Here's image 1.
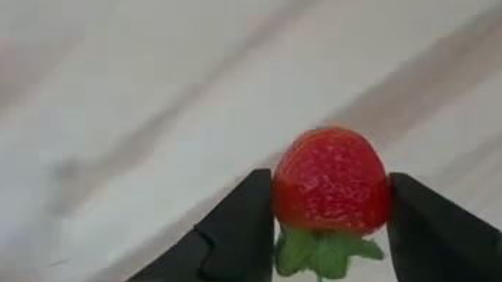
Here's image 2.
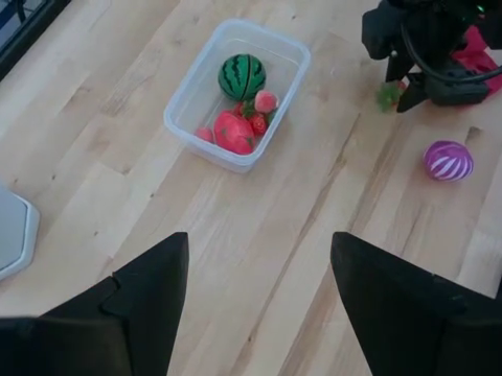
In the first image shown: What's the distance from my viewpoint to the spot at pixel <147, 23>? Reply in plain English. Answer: The distance between the lens and the spot at pixel <147, 23> is 19.9 cm.
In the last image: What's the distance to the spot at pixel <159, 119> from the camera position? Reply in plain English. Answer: The z-distance from the camera to the spot at pixel <159, 119> is 46.5 cm.
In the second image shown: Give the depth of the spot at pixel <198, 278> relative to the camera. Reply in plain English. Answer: Along the camera's viewing axis, the spot at pixel <198, 278> is 40.1 cm out.
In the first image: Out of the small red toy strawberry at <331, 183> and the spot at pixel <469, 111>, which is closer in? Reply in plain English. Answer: Comparing how far the small red toy strawberry at <331, 183> and the spot at pixel <469, 111> are from the camera, the nearer is the small red toy strawberry at <331, 183>.
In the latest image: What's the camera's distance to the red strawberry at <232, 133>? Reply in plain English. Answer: The distance from the camera to the red strawberry at <232, 133> is 40.7 cm.
